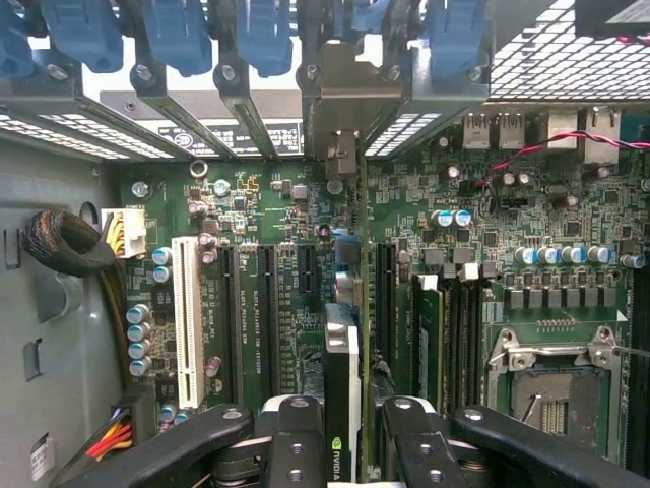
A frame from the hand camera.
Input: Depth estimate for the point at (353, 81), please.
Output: 3.9 in from the camera.
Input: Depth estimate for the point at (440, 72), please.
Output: 3.8 in from the camera.
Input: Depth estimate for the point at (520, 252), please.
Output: 8.3 in from the camera.
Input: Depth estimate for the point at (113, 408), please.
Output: 7.5 in from the camera.
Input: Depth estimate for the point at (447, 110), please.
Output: 4.3 in from the camera.
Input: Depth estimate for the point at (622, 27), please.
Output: 3.2 in from the camera.
